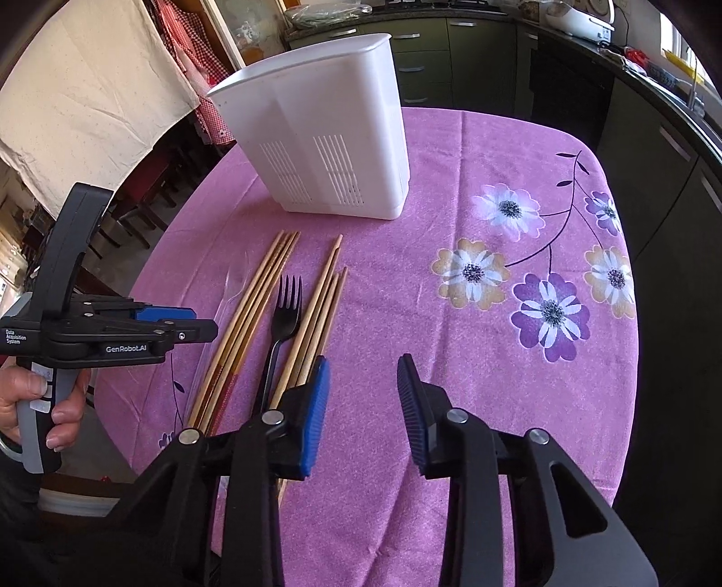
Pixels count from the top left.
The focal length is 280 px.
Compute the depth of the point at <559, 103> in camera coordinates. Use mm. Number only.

716

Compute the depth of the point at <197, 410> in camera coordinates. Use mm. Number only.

201

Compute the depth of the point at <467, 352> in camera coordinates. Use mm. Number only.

180

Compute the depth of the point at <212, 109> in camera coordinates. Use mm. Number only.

843

